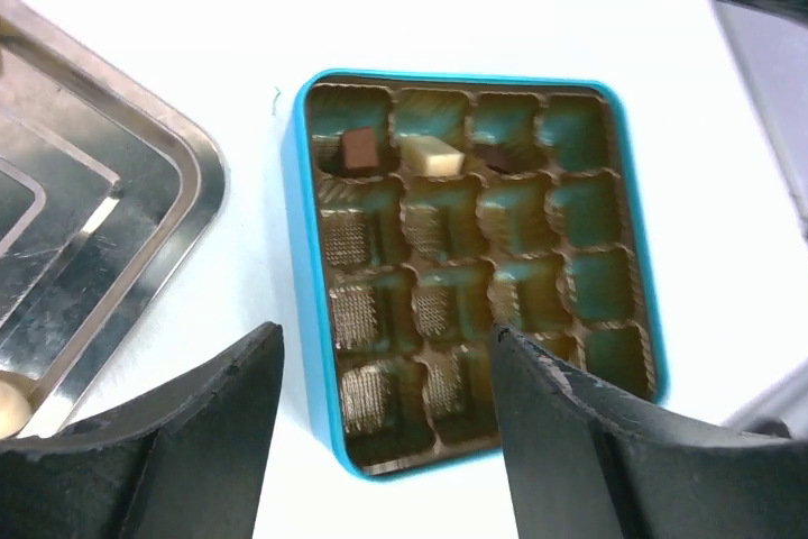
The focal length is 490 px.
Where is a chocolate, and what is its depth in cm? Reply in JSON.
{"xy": [358, 139], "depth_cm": 23.9}
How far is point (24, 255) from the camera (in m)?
0.216
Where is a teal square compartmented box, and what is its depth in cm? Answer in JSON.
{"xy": [504, 241], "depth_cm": 26.2}
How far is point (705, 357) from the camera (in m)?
0.346
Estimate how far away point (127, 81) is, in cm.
23.2
